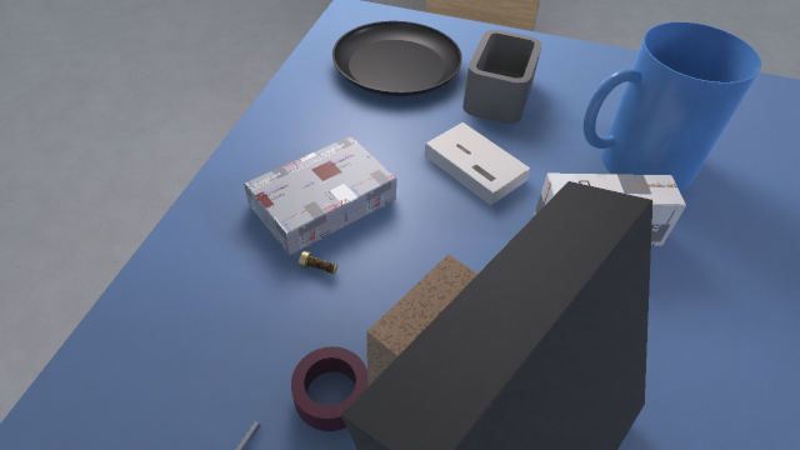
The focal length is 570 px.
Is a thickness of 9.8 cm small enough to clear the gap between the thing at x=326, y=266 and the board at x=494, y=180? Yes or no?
Yes.
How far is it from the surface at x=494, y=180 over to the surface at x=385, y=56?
22.5 cm.
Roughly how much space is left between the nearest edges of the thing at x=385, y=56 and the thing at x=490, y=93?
1.5 cm.
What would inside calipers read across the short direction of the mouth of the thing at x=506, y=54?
4.6 cm.
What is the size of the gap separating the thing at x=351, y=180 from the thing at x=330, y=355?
9.6 cm.
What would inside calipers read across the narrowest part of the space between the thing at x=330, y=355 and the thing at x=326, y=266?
6.8 cm.
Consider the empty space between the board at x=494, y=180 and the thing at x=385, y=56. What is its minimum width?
5.7 cm.
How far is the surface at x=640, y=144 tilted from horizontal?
89 deg.
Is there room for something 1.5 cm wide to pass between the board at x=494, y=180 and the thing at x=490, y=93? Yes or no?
Yes.
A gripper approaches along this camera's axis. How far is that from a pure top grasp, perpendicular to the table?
42 deg.
